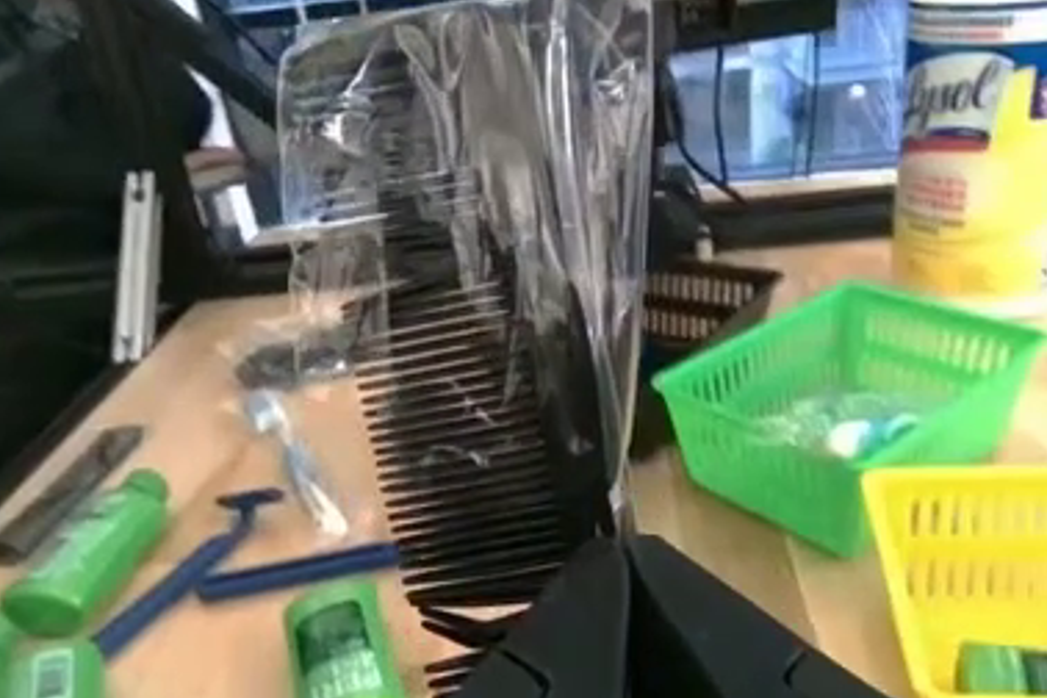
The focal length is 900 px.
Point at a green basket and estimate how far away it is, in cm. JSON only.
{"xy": [868, 339], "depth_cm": 47.4}
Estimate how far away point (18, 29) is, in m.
0.83
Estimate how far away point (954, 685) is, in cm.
28.7
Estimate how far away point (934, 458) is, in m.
0.36
